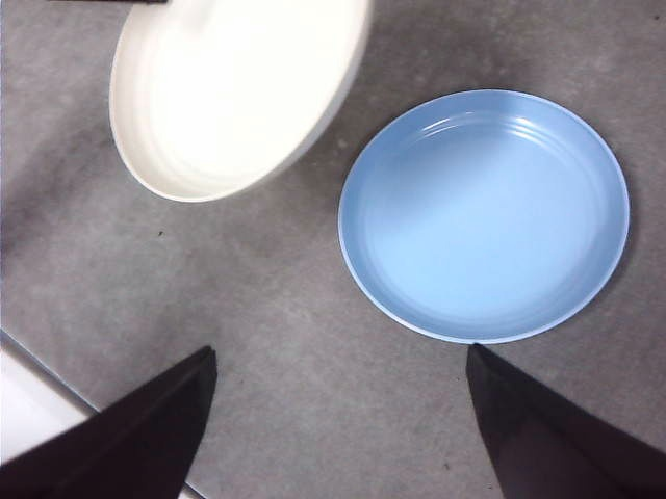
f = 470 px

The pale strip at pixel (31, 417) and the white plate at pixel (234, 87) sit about 13.0 inches from each other.
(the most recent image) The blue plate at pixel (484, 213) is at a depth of 14.0 inches.
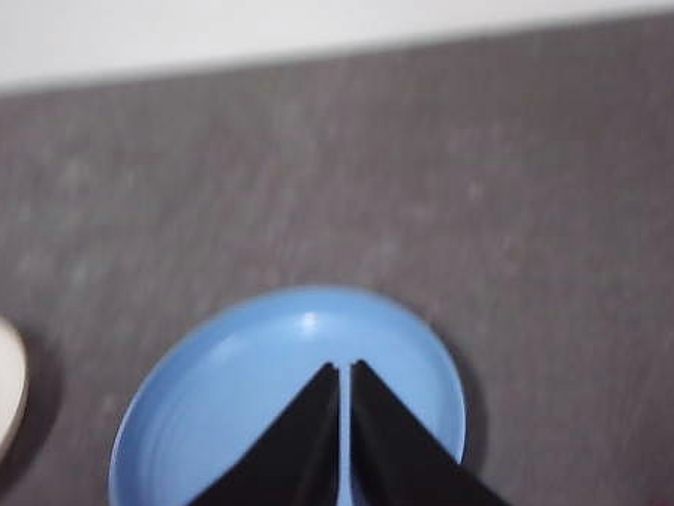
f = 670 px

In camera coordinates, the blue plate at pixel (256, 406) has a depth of 16.4 inches.
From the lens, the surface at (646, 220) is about 18.4 inches away.
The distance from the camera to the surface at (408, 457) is 3.5 inches.
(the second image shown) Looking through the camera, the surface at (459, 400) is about 14.5 inches away.
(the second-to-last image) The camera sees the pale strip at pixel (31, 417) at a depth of 15.9 inches.
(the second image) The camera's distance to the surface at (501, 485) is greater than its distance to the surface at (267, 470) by 10.6 inches.
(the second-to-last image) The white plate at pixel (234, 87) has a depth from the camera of 12.6 inches.
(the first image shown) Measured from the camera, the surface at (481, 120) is 14.9 inches away.
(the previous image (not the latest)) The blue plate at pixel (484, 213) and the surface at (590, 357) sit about 4.8 inches from each other.
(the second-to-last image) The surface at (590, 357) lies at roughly 12.1 inches from the camera.
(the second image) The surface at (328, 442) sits 3.9 inches from the camera.
